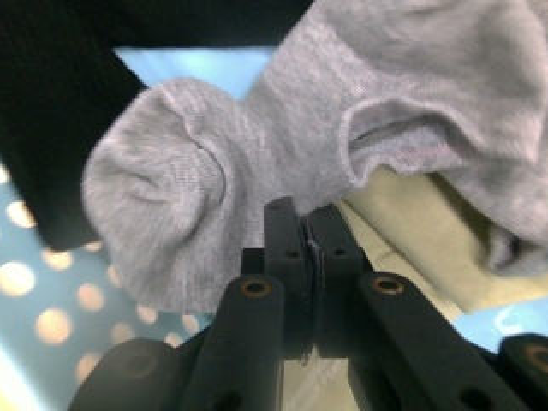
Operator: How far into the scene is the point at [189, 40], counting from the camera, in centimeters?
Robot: 13.7 centimeters
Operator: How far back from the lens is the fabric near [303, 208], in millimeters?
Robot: 103 millimeters
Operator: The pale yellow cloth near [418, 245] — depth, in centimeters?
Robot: 13.0 centimeters
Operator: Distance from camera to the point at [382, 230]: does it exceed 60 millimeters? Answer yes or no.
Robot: yes
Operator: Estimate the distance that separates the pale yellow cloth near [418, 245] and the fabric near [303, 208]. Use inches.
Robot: 2.0 inches
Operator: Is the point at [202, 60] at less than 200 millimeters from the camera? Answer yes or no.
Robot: yes
